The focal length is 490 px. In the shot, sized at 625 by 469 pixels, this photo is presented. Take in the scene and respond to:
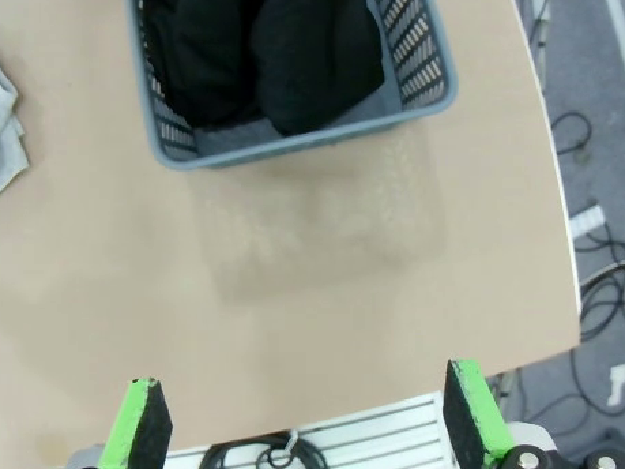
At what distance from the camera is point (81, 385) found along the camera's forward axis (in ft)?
1.51

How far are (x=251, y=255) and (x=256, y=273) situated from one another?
0.057 feet

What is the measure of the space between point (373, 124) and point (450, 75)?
6.8 cm

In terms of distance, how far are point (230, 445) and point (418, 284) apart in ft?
1.11

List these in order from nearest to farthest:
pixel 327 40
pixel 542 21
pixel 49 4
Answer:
pixel 327 40, pixel 49 4, pixel 542 21

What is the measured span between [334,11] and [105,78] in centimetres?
25.4

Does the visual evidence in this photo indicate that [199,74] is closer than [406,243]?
Yes

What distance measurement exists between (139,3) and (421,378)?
0.42 metres

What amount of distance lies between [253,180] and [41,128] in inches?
9.06

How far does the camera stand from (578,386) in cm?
140.1

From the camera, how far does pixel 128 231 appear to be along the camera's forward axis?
1.499 feet

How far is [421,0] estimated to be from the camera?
1.121ft

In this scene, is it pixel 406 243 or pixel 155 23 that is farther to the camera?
pixel 406 243

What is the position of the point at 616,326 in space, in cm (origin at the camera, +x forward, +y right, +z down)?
(139.5, 99.2, 29.3)

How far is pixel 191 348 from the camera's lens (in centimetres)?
46.4

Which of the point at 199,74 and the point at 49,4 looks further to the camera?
the point at 49,4

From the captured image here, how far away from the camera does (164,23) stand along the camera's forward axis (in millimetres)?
334

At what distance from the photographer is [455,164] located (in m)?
0.47

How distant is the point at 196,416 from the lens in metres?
0.47

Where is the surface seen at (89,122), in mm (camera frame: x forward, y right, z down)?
(450, -221, -112)

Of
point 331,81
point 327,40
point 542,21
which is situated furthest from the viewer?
point 542,21

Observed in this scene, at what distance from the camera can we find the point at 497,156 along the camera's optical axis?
1.529 ft

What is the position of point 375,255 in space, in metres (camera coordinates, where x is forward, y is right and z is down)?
(0.467, 0.059, 0.020)
